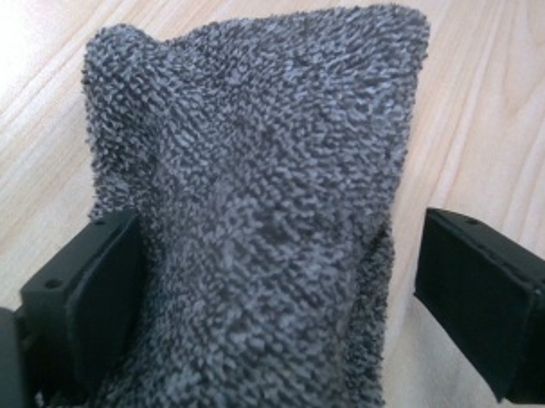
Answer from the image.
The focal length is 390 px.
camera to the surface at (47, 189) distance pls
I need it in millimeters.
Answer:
118mm
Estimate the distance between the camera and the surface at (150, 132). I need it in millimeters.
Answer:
90mm
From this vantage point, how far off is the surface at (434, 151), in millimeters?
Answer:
143mm
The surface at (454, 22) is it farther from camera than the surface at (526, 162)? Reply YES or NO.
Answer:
YES
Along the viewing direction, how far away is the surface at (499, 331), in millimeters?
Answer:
74mm
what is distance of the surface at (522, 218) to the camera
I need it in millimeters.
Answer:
136mm
